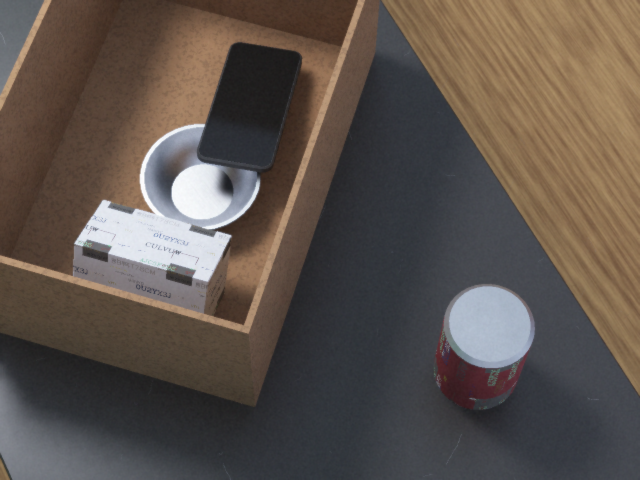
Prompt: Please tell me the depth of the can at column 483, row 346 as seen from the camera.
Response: 1.18 meters

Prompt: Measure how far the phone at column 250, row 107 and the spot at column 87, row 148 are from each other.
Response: 0.16 meters

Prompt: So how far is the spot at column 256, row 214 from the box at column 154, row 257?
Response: 0.14 meters

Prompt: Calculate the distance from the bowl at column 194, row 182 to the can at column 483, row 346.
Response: 0.33 meters

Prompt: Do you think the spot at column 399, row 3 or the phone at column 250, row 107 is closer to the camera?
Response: the phone at column 250, row 107

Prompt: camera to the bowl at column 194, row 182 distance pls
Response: 1.36 meters

